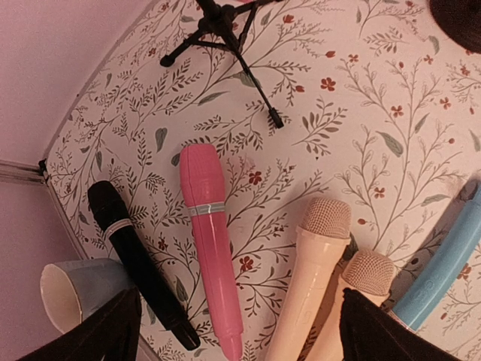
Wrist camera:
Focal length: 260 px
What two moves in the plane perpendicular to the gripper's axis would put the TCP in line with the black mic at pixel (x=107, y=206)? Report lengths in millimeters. left: 160 millimeters; down: 67 millimeters
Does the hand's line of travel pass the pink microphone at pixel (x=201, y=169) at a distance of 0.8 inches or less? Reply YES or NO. NO
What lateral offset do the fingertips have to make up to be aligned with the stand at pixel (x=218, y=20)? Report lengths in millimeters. left: 20 millimeters
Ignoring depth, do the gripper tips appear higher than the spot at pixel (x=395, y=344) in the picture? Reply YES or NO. YES
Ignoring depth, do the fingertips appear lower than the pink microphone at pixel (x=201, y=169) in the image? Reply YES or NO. YES
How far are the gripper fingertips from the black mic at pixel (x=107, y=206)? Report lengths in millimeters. 248 millimeters
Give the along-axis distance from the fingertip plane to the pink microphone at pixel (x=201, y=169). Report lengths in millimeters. 159 millimeters
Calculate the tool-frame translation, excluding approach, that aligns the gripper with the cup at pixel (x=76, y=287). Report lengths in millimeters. left: 157 millimeters; down: 94 millimeters
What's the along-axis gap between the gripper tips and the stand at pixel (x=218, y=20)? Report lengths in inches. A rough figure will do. 8 inches
